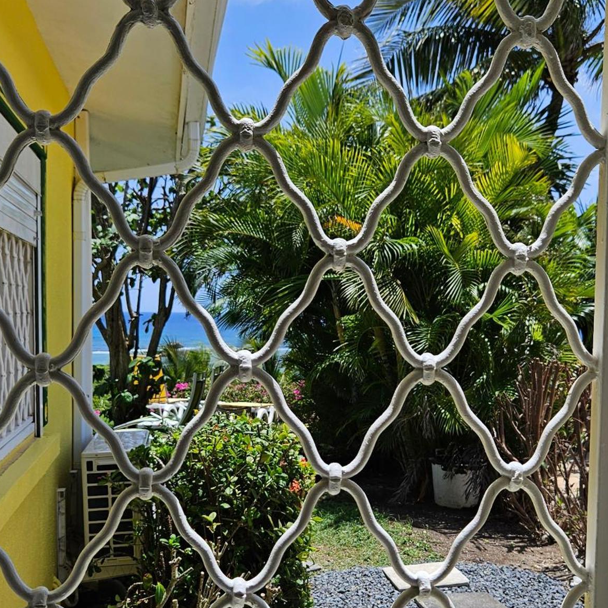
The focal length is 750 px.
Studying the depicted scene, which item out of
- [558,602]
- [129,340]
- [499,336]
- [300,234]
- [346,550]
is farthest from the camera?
[129,340]

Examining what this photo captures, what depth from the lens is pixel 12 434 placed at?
2544mm

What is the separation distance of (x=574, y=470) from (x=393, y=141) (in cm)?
340

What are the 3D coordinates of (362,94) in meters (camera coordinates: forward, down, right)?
(8.25, -2.24, 0.63)

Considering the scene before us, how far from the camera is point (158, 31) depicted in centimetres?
257

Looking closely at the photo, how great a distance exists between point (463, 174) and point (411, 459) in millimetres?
6024

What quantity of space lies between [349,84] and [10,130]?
6.82 meters

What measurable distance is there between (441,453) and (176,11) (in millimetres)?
4996

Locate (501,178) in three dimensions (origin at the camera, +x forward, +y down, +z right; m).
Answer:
(6.49, -1.06, 1.69)

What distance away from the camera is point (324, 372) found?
7.06m

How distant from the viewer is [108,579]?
3.87 m

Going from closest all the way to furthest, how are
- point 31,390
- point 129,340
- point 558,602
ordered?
point 31,390
point 558,602
point 129,340

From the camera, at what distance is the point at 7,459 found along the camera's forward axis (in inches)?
95.6

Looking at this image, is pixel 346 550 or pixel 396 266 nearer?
pixel 346 550

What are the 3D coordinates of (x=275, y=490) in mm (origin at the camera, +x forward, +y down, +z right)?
(3233, 823, -124)

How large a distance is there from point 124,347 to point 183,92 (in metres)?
6.29

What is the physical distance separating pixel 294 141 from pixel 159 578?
200 inches

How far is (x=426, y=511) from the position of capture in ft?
20.4

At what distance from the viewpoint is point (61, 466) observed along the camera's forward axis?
3.77 metres

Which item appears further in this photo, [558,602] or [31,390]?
[558,602]

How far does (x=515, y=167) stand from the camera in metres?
6.47

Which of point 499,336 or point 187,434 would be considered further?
point 499,336

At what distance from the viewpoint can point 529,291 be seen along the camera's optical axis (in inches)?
250
